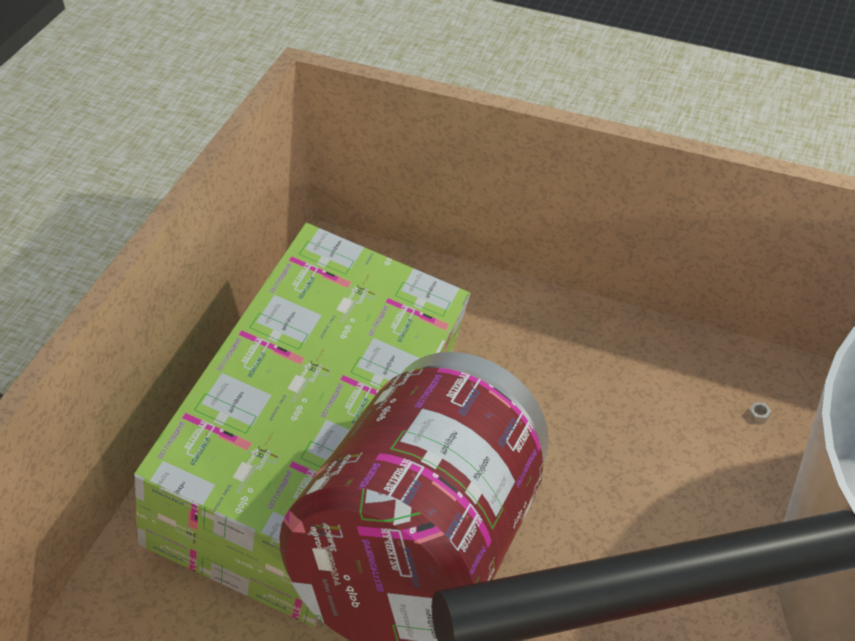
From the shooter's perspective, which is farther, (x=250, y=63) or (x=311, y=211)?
(x=250, y=63)

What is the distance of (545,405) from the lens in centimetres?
64.5

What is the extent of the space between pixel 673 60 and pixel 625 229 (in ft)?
0.818

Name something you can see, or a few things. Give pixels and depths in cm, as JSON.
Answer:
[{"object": "nut", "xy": [760, 408], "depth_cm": 63.8}, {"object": "jar", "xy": [416, 498], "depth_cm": 43.9}]

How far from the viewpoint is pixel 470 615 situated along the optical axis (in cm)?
40.4

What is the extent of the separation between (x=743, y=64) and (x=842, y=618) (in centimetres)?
46.5

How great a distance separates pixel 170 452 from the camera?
531 millimetres

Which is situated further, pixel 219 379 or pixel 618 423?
pixel 618 423

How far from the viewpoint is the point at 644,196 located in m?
0.632

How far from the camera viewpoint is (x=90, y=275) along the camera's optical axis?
0.723 meters

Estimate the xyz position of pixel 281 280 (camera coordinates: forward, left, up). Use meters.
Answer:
(0.599, 0.072, 0.019)

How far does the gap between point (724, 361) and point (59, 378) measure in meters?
0.348

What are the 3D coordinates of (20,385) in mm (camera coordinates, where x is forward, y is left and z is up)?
(510, 170, -27)

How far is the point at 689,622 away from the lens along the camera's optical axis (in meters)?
0.558

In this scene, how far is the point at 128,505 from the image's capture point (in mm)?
608

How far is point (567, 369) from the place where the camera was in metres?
0.662

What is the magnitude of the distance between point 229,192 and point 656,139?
219 mm

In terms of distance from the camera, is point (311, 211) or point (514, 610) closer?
point (514, 610)
